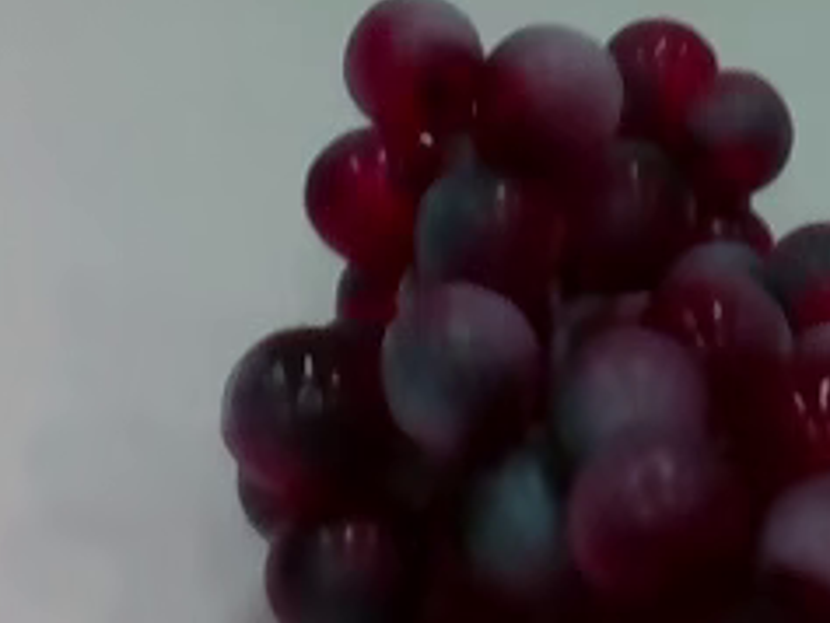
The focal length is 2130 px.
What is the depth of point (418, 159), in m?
0.273
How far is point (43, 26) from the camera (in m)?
0.430
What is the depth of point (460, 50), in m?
0.273
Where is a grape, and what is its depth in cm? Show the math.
Position in the image: (464, 362)
Edge pixels: (462, 285), (462, 460)
Span in pixels = 460 - 285 = 175 px
Physical span ≈ 2.0 cm
Distance from the camera = focal length * physical span / span in pixels = 2130 * 2.0 / 175 = 24.3 cm
